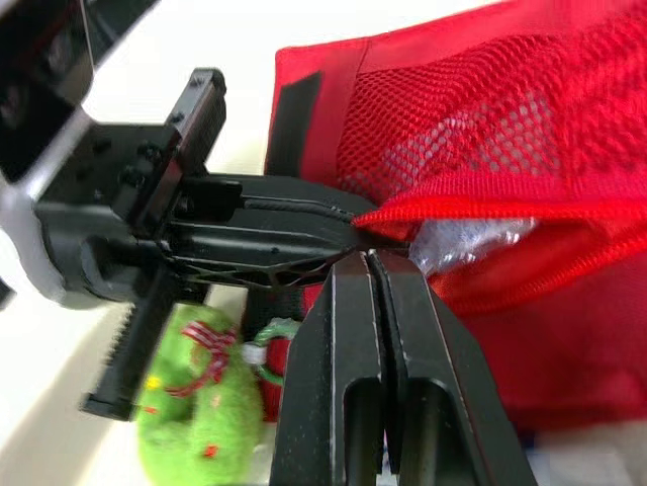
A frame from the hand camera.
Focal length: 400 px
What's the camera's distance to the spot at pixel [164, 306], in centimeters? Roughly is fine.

12 cm.

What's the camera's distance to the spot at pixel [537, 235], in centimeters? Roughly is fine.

10 cm.

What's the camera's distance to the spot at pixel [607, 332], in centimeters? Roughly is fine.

10 cm.

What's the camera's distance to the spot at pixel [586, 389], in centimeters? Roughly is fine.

10 cm.

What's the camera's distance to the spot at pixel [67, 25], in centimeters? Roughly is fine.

10 cm.

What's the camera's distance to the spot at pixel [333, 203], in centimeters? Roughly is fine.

12 cm.

